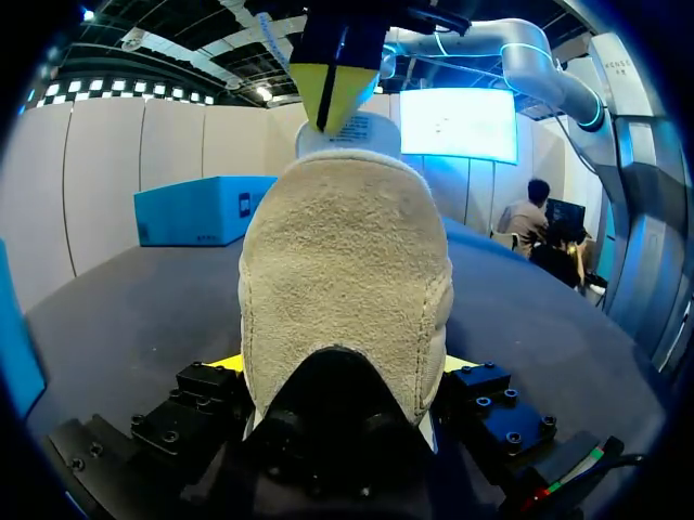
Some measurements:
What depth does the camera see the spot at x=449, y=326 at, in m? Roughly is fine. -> 0.19 m
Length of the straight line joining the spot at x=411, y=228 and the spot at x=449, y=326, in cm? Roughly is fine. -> 15 cm
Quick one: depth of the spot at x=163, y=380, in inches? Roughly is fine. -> 4 in
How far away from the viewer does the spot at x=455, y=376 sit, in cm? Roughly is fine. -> 8 cm
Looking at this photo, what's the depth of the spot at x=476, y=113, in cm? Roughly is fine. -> 132 cm
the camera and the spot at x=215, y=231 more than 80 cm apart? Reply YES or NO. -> NO
